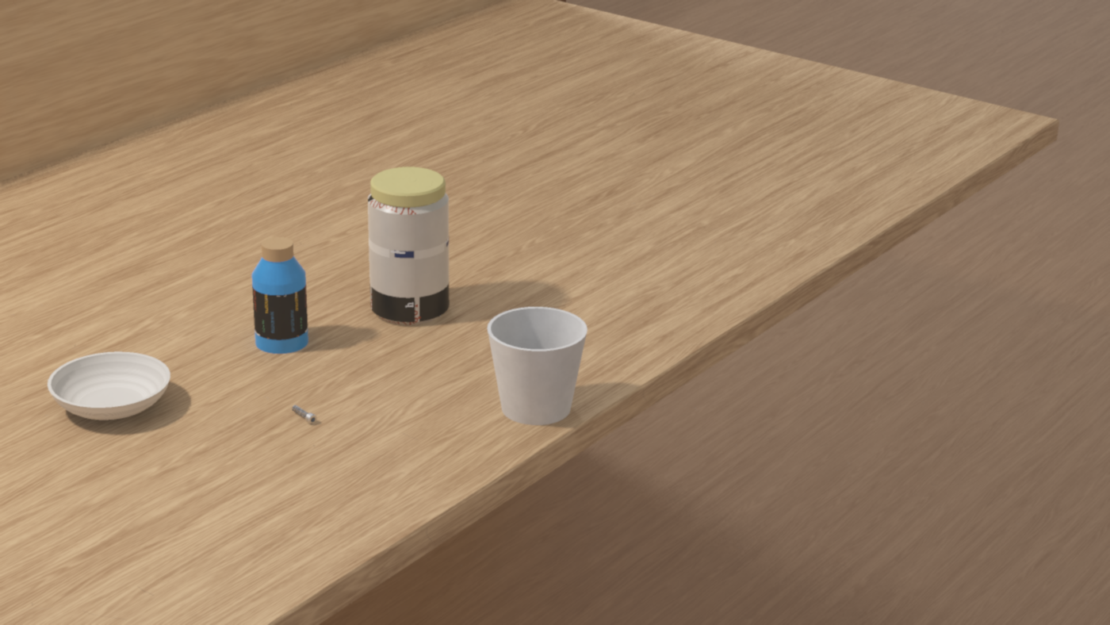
[request] distance from camera to point column 422, row 573?
[reply] That's 2.92 metres.
[request] Find the depth of the bolt located at column 304, row 414.
[reply] Looks like 1.81 metres.
[request] How much distance separates the camera from the bowl located at column 109, row 385?
[reply] Roughly 1.86 metres from the viewpoint.
[request] How distant is the jar located at column 408, row 245 from the bowl located at column 109, row 385?
[reply] About 0.32 metres, straight-line.
[request] From this vantage point, how far off is the jar located at column 408, row 245?
[reply] Roughly 1.95 metres.
[request] What is the distance between the camera and point column 549, row 370?
[reply] Close to 1.78 metres.
